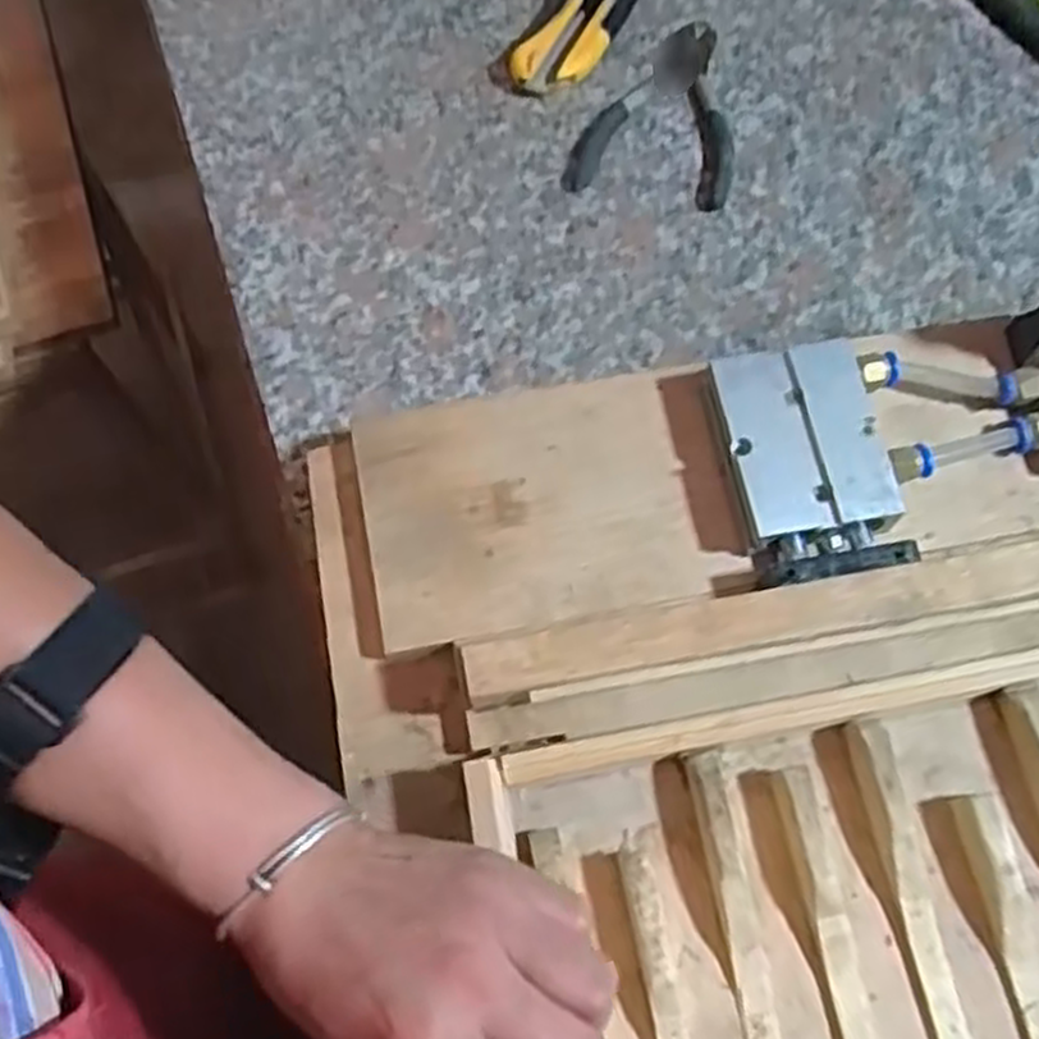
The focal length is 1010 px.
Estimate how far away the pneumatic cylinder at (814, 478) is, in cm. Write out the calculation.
Opposite edges: (788, 348), (843, 575)
Actual size across the view: about 9.9 cm
Size in the image = sqrt((843 - 788)^2 + (575 - 348)^2) = 234 px
Depth = focal length * actual size / size in the image = 1010 * 9.9 / 234 = 42.7 cm
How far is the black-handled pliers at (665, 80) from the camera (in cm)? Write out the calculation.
Opposite edges: (702, 21), (702, 212)
Actual size across the view: about 10.6 cm
Size in the image = 212 - 21 = 191 px
Depth = focal length * actual size / size in the image = 1010 * 10.6 / 191 = 56.1 cm
